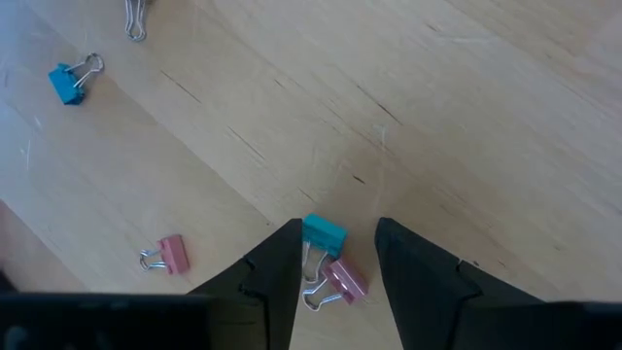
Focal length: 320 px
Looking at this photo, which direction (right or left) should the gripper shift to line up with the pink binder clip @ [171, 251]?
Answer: left
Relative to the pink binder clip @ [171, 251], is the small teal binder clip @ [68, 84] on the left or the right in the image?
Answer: left
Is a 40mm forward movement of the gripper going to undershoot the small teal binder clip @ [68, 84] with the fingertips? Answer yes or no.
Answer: no
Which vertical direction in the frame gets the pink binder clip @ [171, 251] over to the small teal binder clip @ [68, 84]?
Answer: up
